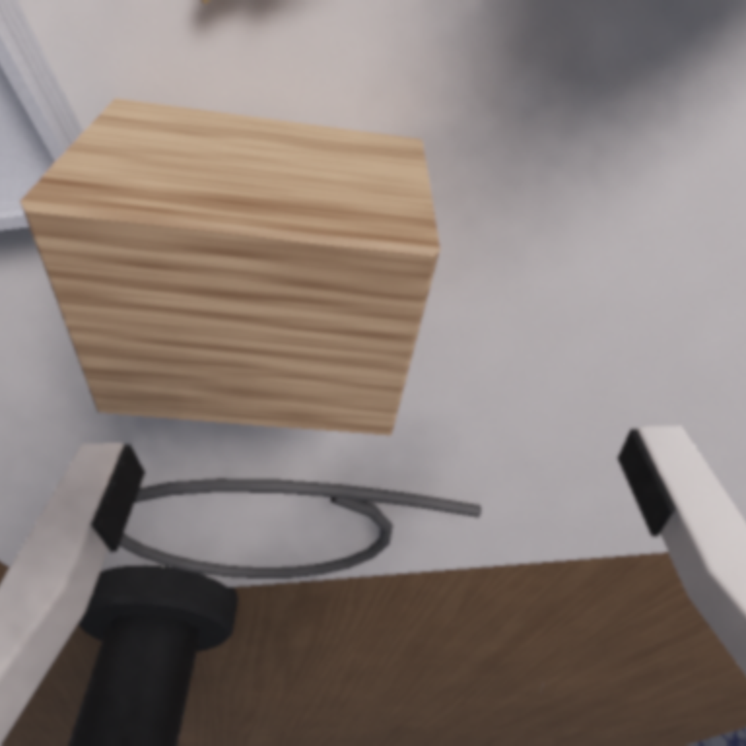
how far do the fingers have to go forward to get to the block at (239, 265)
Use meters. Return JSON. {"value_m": 0.015}
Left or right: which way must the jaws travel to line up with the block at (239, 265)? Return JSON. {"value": "left"}
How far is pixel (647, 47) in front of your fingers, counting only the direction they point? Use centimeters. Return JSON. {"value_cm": 6.2}
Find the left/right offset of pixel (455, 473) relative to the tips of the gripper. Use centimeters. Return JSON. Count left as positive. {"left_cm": -3.6}
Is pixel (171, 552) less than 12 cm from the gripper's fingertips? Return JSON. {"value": false}
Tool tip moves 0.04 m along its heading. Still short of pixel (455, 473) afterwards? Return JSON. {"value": true}
